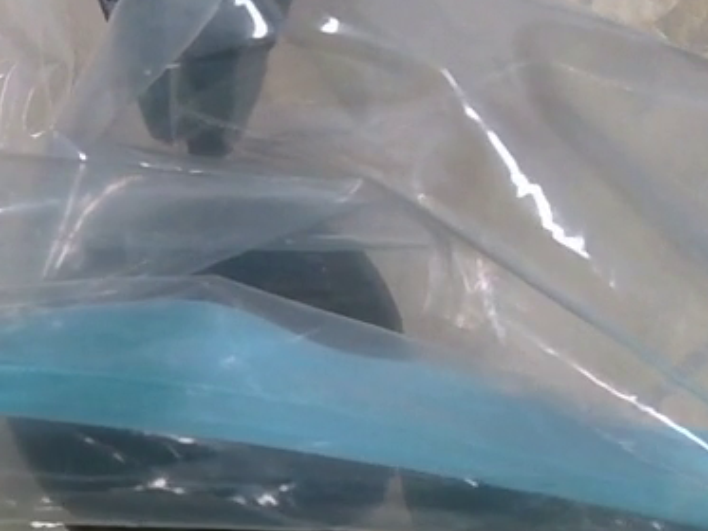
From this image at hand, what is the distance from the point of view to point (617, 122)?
0.195 metres

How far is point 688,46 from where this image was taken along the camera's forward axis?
206 mm

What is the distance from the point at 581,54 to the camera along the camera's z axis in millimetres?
196

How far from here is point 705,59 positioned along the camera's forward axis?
20.5 cm

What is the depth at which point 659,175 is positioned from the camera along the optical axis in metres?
0.195

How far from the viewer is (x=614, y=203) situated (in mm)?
189

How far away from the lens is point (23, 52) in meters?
0.168

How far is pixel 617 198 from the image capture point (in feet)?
0.623

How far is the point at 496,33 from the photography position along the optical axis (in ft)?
0.633
